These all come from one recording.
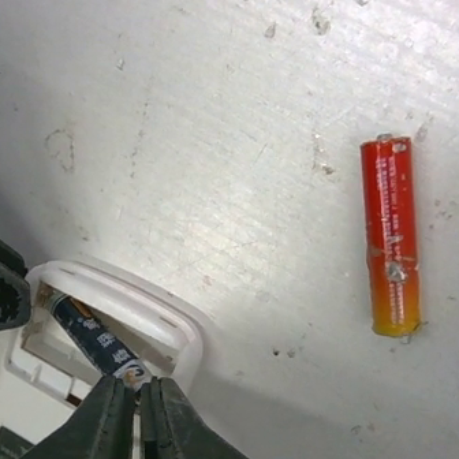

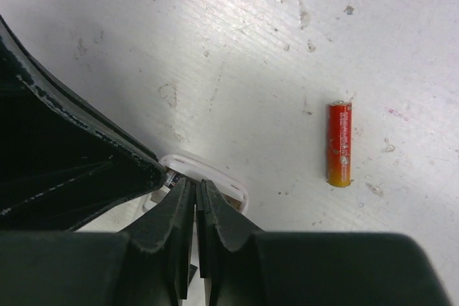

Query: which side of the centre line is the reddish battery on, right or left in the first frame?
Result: right
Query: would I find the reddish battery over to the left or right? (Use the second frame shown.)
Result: right
